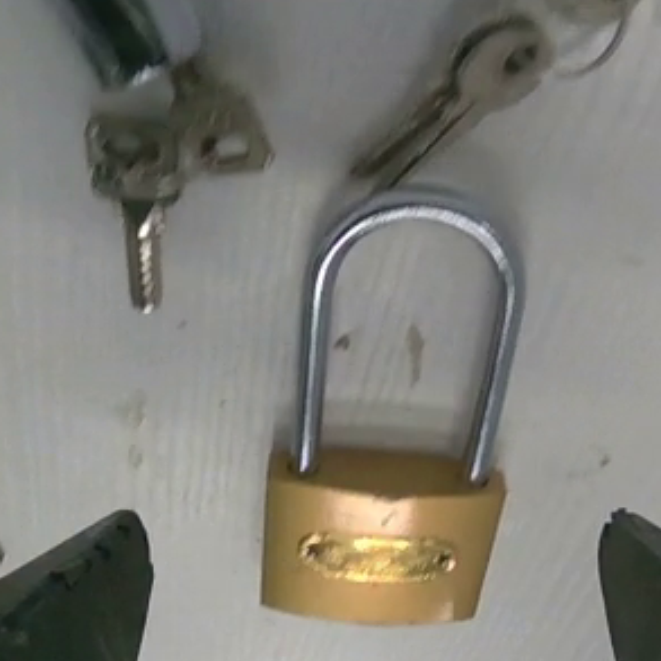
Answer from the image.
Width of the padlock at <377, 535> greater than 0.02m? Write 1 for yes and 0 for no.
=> 1
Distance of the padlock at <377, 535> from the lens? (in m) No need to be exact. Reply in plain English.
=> In this image, the depth of the padlock at <377, 535> is roughly 0.21m.
